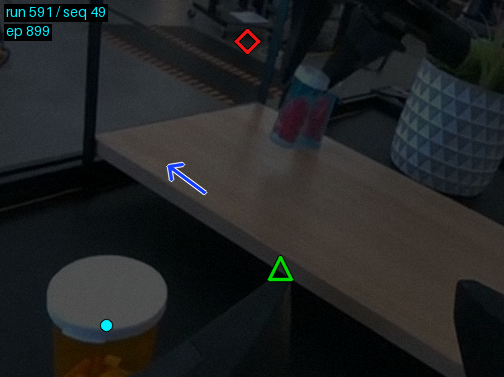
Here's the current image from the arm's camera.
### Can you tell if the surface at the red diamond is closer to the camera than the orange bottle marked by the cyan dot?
No

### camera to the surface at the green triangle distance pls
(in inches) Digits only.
12.1

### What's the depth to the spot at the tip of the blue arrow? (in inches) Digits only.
14.4

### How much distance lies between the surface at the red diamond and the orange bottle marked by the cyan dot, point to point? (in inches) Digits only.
117.7

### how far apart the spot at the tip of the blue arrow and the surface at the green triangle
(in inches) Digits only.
4.6

